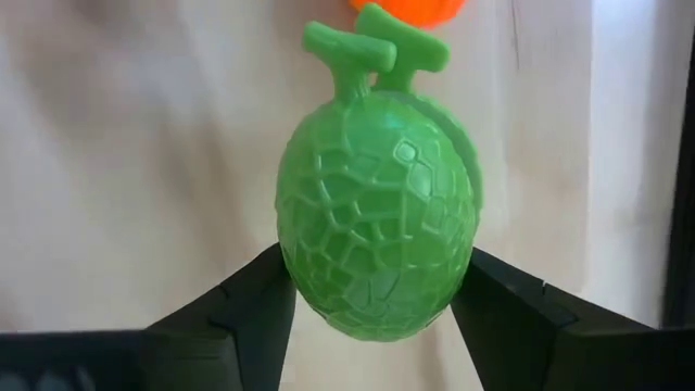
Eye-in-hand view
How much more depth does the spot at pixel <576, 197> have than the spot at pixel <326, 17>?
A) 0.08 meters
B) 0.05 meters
B
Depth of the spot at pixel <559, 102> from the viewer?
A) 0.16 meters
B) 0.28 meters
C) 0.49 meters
A
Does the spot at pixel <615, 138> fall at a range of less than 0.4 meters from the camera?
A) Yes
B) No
A
